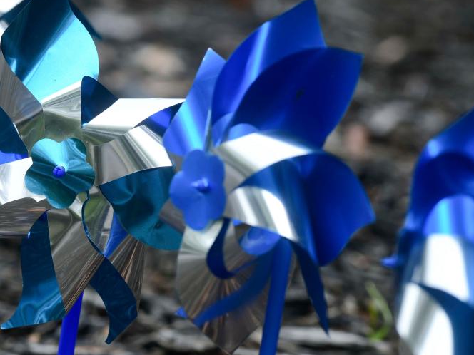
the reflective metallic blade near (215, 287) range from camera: 0.565 m
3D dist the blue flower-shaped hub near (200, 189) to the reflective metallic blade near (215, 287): 0.040 m
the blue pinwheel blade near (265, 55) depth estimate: 0.557 m
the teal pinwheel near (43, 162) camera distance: 0.577 m
